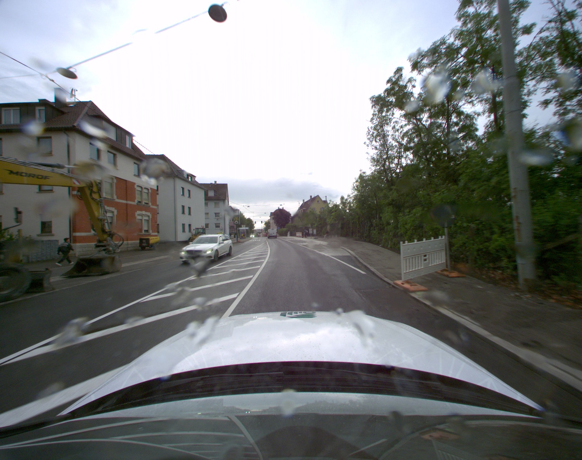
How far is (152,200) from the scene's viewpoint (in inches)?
1022

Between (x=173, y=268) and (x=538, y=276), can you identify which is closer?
(x=538, y=276)

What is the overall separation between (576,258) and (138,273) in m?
12.5

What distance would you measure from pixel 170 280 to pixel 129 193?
20.5m

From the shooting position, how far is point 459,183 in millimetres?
7259

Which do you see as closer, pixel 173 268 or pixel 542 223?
pixel 542 223

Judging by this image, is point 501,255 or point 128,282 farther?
point 128,282

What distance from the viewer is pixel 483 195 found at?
627 cm

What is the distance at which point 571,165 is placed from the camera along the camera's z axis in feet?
19.1

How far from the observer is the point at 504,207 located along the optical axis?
716 cm

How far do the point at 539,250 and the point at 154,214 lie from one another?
3101cm

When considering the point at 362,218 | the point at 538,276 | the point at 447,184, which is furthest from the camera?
the point at 362,218

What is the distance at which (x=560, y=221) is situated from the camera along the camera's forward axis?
4.16 metres

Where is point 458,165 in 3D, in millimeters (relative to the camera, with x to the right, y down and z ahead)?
(5984, -2280, 7985)

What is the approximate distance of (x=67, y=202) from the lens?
1684cm

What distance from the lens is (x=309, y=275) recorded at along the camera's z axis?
7238 millimetres

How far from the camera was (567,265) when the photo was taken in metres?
4.13

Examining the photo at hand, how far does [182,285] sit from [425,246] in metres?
7.12

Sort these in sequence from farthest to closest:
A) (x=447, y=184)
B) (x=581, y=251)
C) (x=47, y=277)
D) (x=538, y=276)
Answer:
(x=447, y=184) > (x=47, y=277) > (x=538, y=276) > (x=581, y=251)

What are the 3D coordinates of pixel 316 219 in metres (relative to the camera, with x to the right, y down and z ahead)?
(5.35, -2.15, 53.16)

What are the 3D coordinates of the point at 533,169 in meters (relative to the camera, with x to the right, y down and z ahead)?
(6.31, -1.55, 5.77)

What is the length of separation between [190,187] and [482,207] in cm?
3827

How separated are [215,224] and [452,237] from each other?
174 ft
